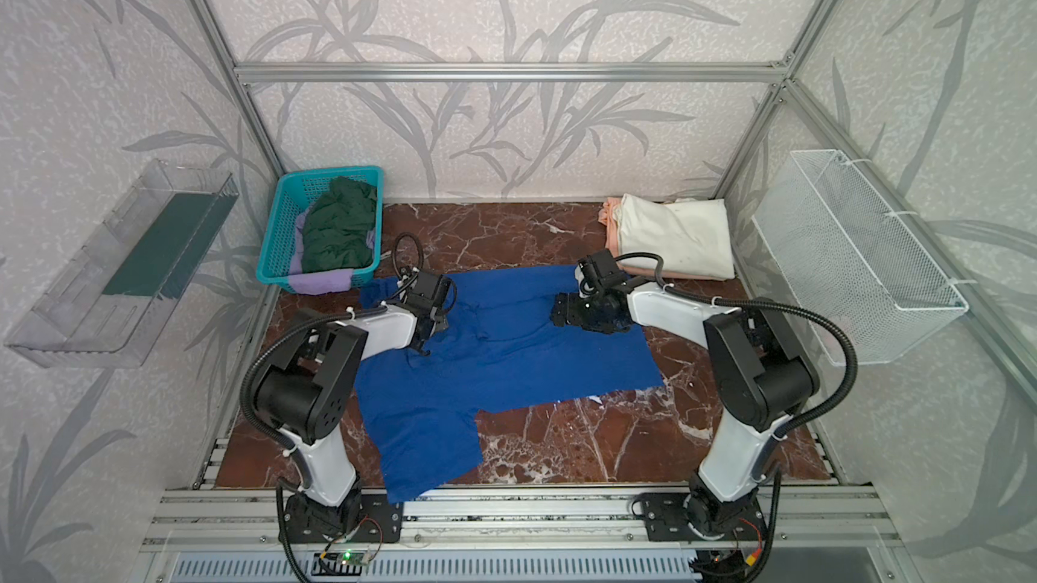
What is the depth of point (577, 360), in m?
0.94
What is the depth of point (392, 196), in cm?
127.8
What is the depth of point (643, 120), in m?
1.10
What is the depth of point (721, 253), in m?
1.08
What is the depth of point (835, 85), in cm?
88.0
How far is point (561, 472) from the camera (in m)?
0.80
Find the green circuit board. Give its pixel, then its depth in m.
(328, 563), 0.737 m
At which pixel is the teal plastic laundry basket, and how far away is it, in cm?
(293, 191), 117.7 cm
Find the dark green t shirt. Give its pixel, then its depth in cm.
(338, 226), 108.7 cm
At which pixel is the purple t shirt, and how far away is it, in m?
(315, 283), 0.943 m
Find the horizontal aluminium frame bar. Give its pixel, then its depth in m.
(740, 72), 0.966 m
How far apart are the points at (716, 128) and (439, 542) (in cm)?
109.1
